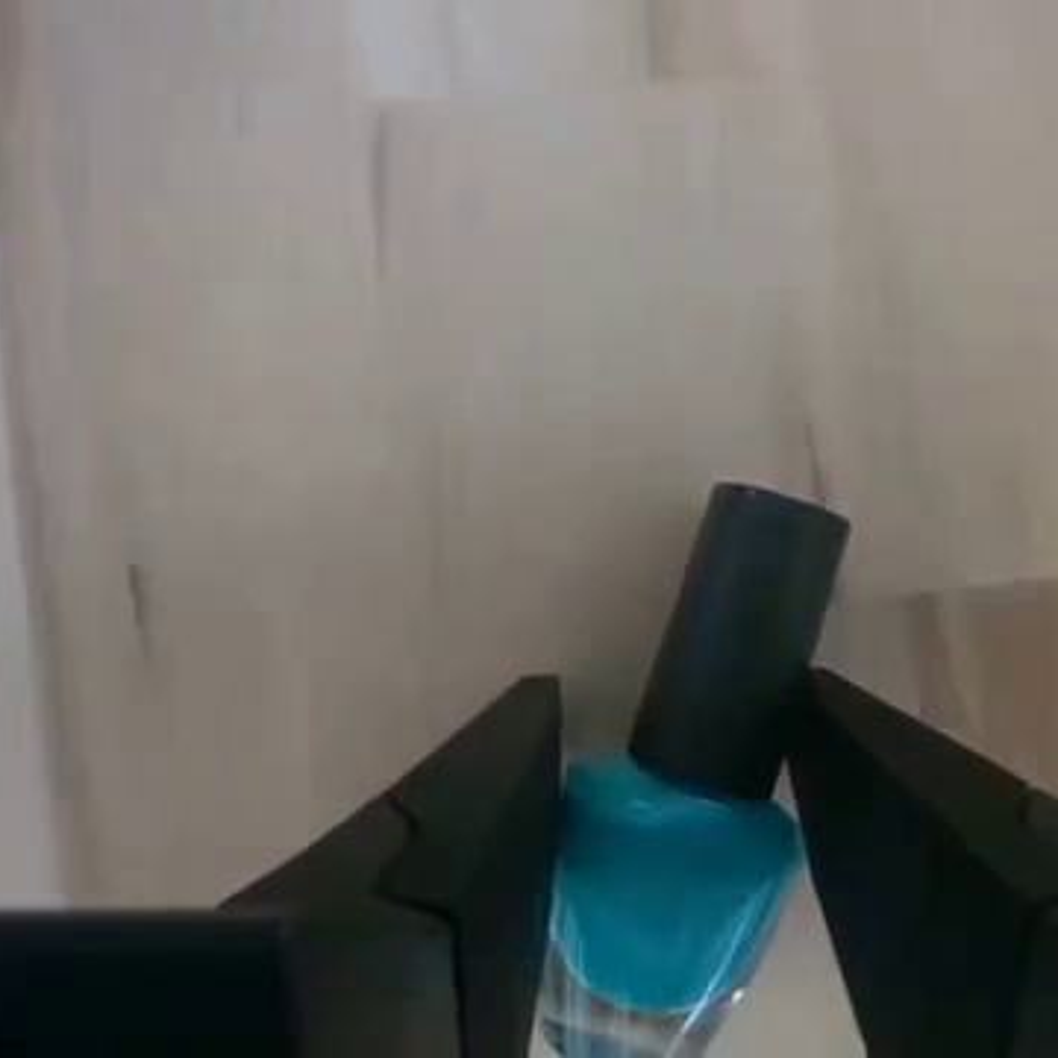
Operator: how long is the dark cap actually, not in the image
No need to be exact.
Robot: Roughly 3 centimetres
